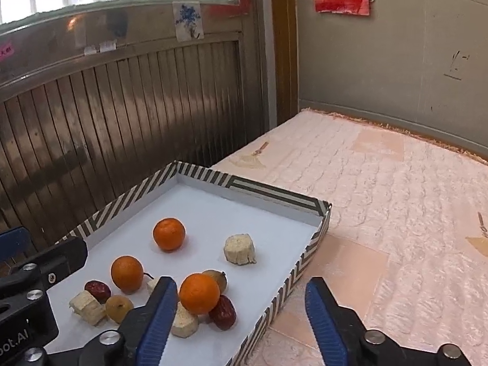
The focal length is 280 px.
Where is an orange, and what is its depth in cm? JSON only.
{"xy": [198, 294], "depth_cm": 19.2}
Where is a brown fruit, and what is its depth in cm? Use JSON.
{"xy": [223, 317], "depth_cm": 20.0}
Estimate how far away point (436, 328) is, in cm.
17.9
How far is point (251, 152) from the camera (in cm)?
46.7
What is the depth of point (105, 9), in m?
0.30
